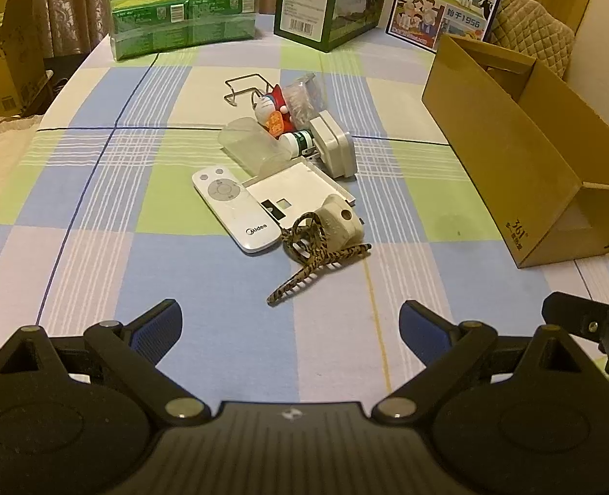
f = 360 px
Distance of the point at (245,260) from the lens?
Answer:
321 millimetres
Is the camera closer to the point at (443,90) than to the point at (308,353)? Return a boolean.
Answer:
False
the point at (445,222) or the point at (466,29) nearer to camera
Answer:
The point at (445,222)
